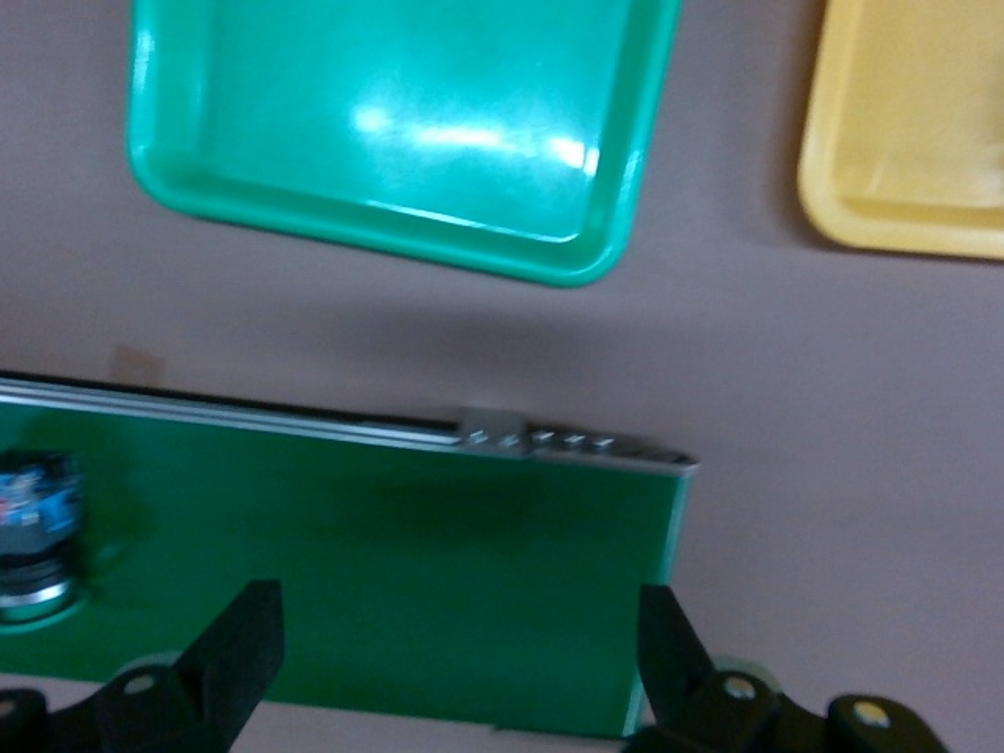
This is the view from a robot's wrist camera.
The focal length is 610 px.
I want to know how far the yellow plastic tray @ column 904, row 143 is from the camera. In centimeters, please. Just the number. 31.2
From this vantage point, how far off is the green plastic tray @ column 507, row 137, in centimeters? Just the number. 31.5
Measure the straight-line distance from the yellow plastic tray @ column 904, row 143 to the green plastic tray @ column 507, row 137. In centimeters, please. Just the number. 20.6
